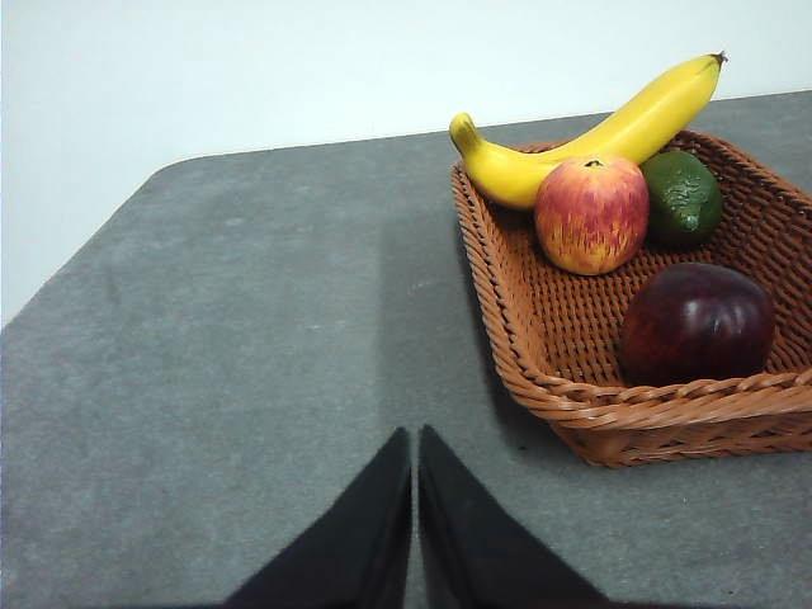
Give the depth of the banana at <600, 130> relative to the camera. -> That's 40.2 cm.
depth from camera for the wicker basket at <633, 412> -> Estimated at 20.4 cm.
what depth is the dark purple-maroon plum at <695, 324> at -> Close to 24.5 cm.
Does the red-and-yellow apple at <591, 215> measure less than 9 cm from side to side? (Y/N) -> Y
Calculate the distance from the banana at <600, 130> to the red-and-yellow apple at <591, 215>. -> Approximately 9.8 cm.
